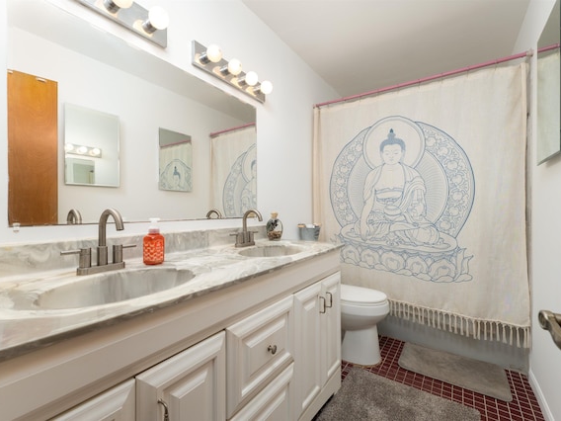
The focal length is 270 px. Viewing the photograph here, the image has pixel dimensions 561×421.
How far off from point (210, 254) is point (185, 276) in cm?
31

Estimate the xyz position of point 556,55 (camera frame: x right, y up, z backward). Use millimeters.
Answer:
(1202, 674, -1193)

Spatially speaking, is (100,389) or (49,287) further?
(49,287)

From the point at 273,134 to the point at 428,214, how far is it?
1249 mm

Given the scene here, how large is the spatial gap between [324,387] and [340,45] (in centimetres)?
237

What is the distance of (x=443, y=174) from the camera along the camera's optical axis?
1.86 meters

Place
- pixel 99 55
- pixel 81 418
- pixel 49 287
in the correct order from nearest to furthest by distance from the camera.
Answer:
pixel 81 418 < pixel 49 287 < pixel 99 55

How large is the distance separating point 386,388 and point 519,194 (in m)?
1.42

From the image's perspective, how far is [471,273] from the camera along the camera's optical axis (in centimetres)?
178

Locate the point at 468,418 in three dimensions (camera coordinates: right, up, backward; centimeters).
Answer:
(95, -105, -137)

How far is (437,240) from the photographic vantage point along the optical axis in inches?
74.2

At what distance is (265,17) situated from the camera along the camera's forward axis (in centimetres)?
183

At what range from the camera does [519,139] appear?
1662 millimetres

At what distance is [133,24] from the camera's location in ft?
3.68

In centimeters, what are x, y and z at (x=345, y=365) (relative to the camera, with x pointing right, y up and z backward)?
(44, -107, -184)

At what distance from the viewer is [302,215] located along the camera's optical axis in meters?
2.30

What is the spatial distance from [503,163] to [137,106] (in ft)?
6.93

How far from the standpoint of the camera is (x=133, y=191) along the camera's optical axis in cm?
116

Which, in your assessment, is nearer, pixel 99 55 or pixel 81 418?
pixel 81 418

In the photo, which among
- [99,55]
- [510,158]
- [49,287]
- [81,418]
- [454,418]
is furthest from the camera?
[510,158]

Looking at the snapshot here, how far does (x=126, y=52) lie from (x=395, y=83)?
2.53 meters

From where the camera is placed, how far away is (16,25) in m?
0.84

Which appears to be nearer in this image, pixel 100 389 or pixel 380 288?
pixel 100 389
